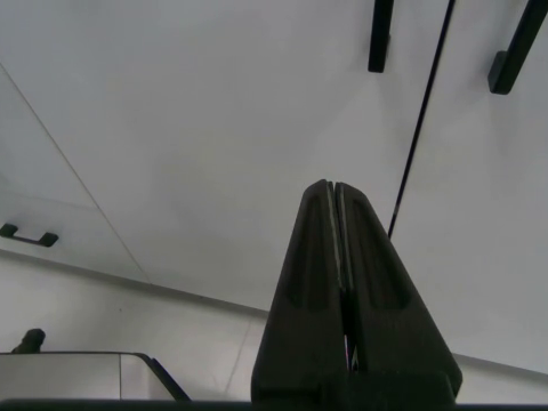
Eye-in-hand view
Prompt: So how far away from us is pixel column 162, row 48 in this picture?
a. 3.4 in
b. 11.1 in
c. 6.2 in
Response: b.

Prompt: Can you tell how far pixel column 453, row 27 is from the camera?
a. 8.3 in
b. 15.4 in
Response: a.

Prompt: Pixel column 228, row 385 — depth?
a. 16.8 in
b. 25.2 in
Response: b.

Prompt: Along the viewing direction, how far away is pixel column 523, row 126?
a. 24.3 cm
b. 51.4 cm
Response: a.

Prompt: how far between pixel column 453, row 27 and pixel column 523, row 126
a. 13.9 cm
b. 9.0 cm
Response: b.

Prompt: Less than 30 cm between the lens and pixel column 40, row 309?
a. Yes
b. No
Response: b.

